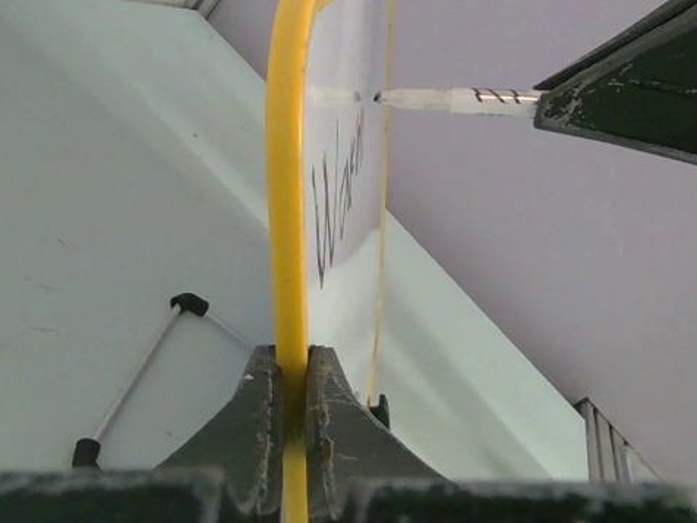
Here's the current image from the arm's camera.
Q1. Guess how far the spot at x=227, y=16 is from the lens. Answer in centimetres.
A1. 82.7

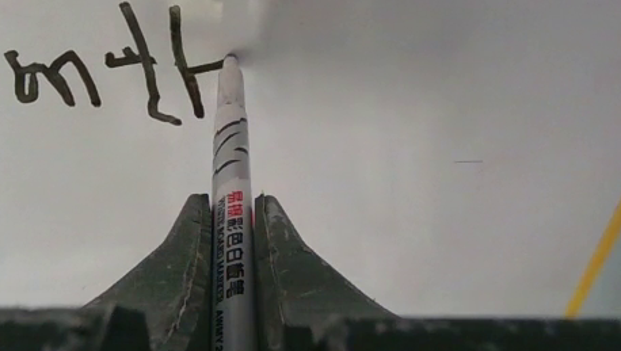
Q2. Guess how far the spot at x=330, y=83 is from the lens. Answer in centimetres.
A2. 20.4

